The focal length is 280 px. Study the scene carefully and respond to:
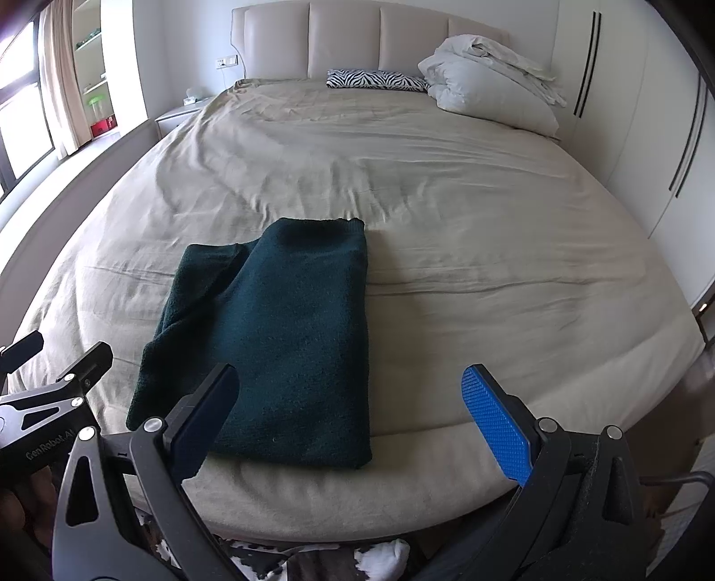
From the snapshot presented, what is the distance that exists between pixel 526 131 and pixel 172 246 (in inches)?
57.12

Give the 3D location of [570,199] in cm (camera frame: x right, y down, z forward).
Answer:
(66.4, -28.4, 61.7)

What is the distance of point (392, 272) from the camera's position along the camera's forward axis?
412 mm

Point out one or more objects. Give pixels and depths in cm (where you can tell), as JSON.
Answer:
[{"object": "dark green fleece garment", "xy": [277, 340], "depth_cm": 29.0}, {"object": "patterned rug", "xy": [286, 559]}, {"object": "bed", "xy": [492, 250], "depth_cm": 45.7}]

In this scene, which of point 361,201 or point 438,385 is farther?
point 361,201

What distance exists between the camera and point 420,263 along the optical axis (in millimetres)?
428

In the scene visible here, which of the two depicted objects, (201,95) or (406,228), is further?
(201,95)

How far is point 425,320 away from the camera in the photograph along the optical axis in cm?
36.3

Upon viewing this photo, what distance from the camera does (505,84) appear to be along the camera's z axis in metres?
0.792

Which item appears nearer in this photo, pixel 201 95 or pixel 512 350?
pixel 512 350

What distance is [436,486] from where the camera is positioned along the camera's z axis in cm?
23.4

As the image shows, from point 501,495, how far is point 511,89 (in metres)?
1.337

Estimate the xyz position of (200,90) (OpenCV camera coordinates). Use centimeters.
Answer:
(-117.7, -157.5, 149.7)

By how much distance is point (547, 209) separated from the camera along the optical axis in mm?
561

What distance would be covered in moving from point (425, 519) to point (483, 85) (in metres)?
1.323

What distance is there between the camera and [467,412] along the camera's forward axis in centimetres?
28.6

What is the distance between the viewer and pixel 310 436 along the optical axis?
23.2 cm

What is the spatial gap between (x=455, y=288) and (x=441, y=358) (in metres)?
0.121
